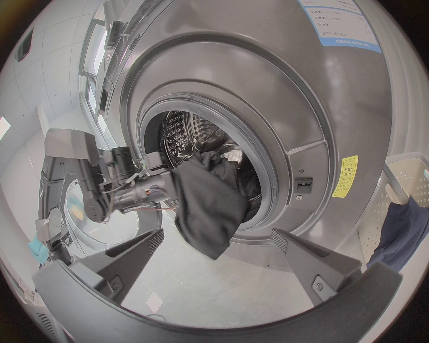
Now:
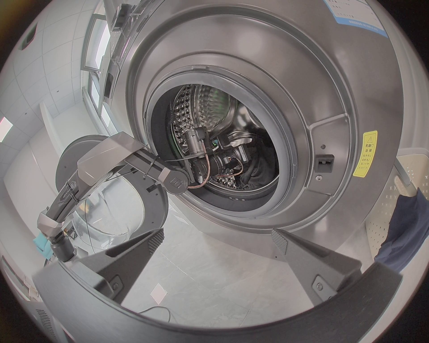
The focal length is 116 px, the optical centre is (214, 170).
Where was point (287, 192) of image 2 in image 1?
[270, 209]
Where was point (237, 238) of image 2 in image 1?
[230, 248]
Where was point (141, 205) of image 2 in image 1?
[136, 216]
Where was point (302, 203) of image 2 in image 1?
[286, 219]
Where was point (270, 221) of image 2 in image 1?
[257, 233]
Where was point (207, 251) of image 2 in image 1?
[201, 260]
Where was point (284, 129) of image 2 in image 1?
[263, 155]
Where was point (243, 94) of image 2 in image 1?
[224, 123]
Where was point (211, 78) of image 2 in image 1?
[196, 107]
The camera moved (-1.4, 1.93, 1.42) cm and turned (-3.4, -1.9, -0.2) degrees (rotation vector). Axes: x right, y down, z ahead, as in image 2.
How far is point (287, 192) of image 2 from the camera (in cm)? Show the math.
In image 1: (270, 209)
Lens distortion: too large to triangulate
Estimated depth ≈ 15.2 cm
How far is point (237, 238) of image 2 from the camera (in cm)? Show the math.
In image 1: (230, 248)
Lens distortion: too large to triangulate
Estimated depth ≈ 37.2 cm
